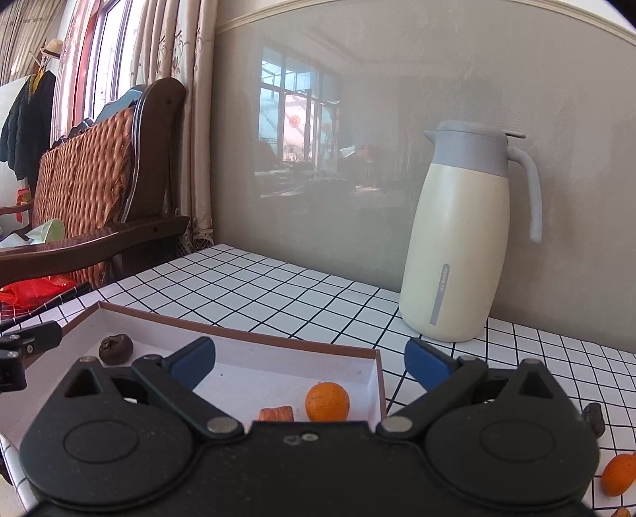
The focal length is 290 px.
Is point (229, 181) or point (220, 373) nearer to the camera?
point (220, 373)

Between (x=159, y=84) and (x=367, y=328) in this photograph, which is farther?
(x=159, y=84)

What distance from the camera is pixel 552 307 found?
36.8 cm

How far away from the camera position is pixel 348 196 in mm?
514

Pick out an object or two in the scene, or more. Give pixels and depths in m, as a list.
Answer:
- tray (239, 334): 0.279 m
- orange fruit (327, 402): 0.218 m

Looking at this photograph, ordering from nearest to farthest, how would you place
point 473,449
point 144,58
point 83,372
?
point 473,449, point 83,372, point 144,58

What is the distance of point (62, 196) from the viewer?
0.82 m

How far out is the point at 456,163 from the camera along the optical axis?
29.4cm

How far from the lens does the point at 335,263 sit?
0.57m

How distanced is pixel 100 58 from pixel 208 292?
203.8cm

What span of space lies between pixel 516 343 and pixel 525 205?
0.677ft

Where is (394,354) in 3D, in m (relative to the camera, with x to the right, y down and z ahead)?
(0.098, 0.097, 0.330)

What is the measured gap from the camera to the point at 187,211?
666 mm

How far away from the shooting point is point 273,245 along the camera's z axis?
0.63 m

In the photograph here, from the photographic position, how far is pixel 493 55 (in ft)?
1.00

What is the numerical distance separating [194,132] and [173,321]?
19.69 inches

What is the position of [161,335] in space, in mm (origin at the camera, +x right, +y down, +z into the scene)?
(-163, 70, 293)

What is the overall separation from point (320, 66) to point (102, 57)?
1.91m
